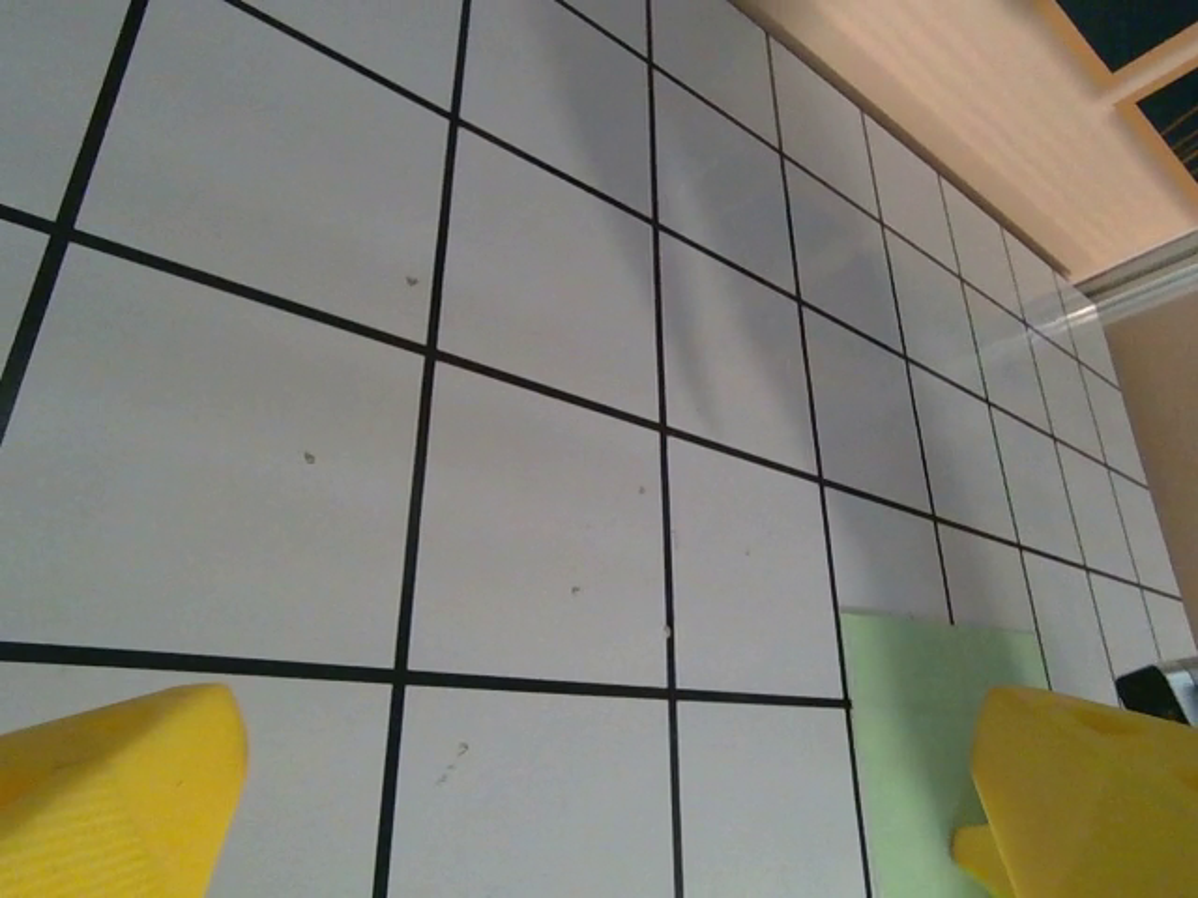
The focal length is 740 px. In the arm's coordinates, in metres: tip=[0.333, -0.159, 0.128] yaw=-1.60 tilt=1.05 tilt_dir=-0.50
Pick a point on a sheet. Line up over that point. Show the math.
Sheet: pixel (927, 719)
Spot straight below the gripper: (297, 750)
Gap right in the image ≈ 0.284 m
Gap up in the image ≈ 0.021 m
Image right, in the arm's axes = (cos(yaw), sin(yaw)) = (cos(-1.60), sin(-1.60)) = (-0.029, -1.000)
Image up, in the arm's axes = (-sin(yaw), cos(yaw)) = (1.000, -0.029)
Move = gap right * image right + gap up * image up = 0.284 * (-0.029, -1.000) + 0.021 * (1.000, -0.029) = (0.013, -0.285) m
Goal = tip + move = (0.333, -0.159) + (0.013, -0.285) = (0.346, -0.444) m
Length of the move = sqrt(0.013^2 + (-0.285)^2) = 0.285 m
Lined up to begin with (within 0.02 m)? 0.285 >= 0.02, so no
